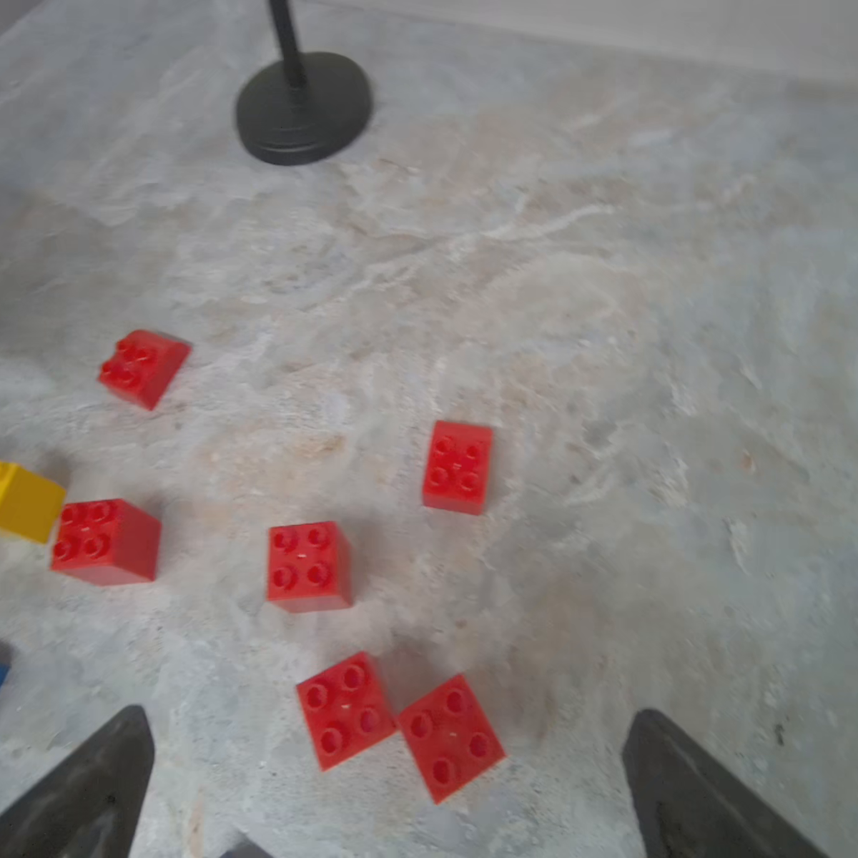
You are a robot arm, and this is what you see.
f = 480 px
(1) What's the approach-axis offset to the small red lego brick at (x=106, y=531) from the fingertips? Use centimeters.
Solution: 13.2 centimeters
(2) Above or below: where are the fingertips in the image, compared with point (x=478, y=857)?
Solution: above
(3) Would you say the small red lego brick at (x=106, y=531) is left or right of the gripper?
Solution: left
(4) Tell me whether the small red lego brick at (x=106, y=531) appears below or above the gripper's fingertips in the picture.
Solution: above
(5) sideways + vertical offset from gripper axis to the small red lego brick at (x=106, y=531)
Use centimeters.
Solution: left 14.1 centimeters, then down 5.1 centimeters
